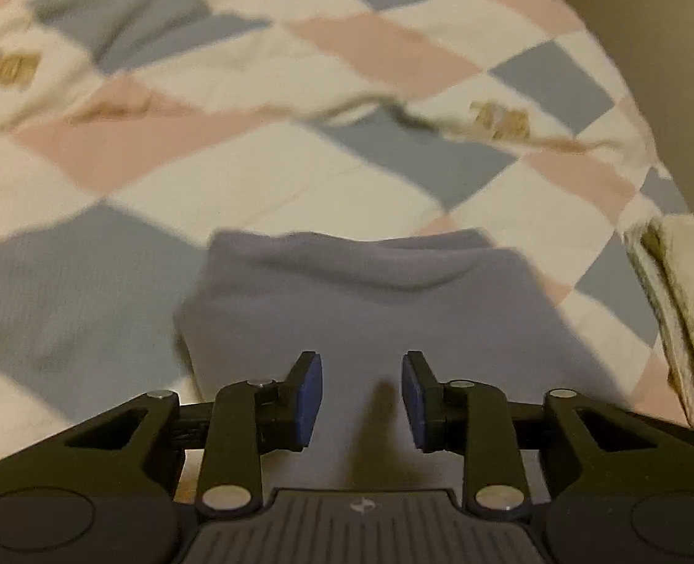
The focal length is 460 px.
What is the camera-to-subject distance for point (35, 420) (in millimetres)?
165

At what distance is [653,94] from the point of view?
129.7 centimetres

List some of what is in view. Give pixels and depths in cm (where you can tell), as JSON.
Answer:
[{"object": "grey garment", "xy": [369, 298]}, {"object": "checked quilt", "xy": [246, 187], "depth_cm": 27.5}]

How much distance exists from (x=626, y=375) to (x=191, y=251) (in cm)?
37.7

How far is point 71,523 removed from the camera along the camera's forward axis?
5.2 cm

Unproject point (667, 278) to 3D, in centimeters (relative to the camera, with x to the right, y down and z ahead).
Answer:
(36.2, 0.2, 43.3)

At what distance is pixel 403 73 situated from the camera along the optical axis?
409 mm

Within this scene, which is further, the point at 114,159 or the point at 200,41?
the point at 200,41

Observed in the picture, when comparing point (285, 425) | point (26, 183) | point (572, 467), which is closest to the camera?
point (572, 467)

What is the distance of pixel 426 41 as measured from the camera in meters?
0.444

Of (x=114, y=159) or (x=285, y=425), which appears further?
(x=114, y=159)

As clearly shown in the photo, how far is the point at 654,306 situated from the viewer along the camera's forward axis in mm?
432

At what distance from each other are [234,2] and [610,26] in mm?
1742

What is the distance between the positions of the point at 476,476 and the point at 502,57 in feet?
1.704

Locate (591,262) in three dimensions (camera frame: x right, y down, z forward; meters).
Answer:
(0.233, -0.016, 0.396)

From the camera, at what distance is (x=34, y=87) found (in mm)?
238

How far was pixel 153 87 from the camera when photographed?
0.945 feet

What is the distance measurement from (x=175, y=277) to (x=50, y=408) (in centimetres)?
9.6
